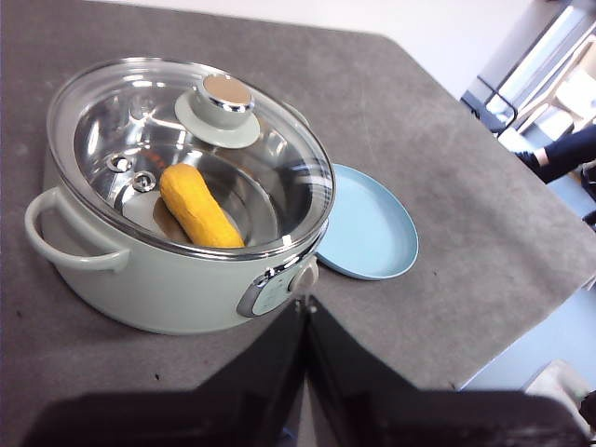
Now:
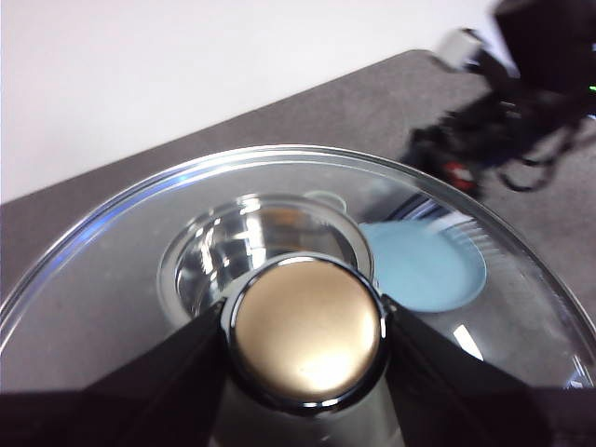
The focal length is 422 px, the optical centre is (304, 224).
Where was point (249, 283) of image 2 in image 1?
moved
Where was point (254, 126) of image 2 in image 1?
[206, 28]
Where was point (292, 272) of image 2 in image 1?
moved
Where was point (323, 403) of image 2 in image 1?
moved
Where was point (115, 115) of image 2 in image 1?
out of view
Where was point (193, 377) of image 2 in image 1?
on the gripper
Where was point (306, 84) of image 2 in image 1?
[274, 15]
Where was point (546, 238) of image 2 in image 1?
[466, 244]
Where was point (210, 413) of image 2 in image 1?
on the gripper
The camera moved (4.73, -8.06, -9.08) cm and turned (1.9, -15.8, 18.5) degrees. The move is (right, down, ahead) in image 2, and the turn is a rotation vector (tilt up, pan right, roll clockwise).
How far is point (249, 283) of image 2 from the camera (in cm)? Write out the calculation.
In image 1: it moved, so can't triangulate
Depth ≈ 10.8 cm
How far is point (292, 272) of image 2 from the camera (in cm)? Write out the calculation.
In image 1: it moved, so can't triangulate
Depth ≈ 10.9 cm
